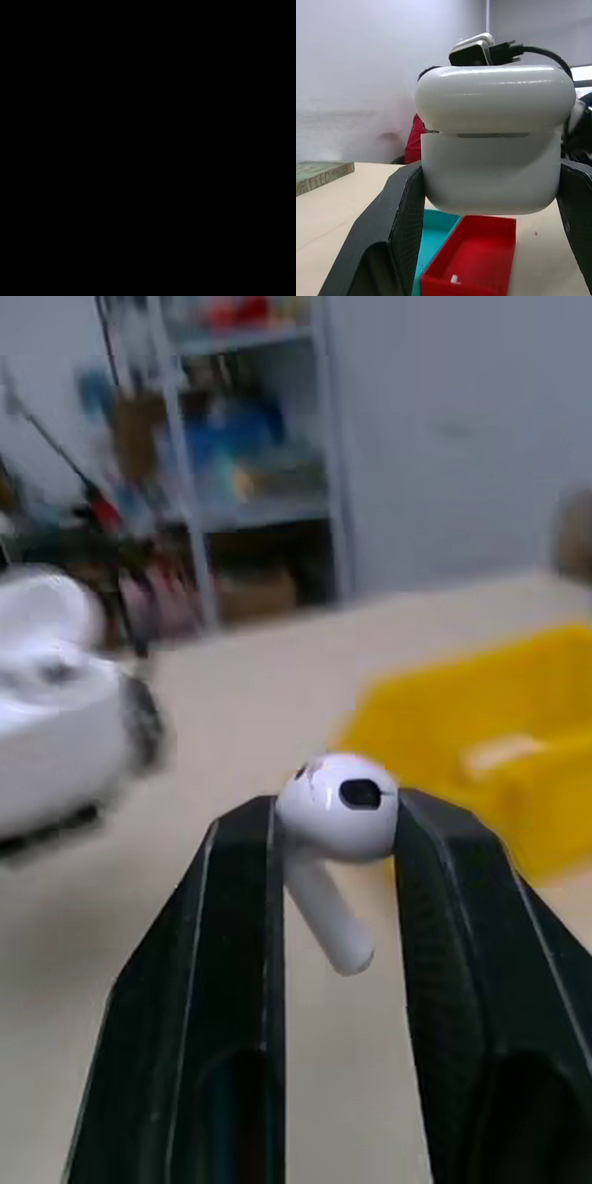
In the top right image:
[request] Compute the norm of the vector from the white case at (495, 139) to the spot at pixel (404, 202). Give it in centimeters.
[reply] 3.8 centimeters
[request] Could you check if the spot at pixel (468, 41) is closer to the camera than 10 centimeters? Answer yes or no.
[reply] no
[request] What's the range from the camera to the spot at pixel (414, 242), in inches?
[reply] 3.1 inches
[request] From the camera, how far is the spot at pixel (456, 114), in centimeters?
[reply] 7.6 centimeters
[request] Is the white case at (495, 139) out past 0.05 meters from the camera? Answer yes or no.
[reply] yes
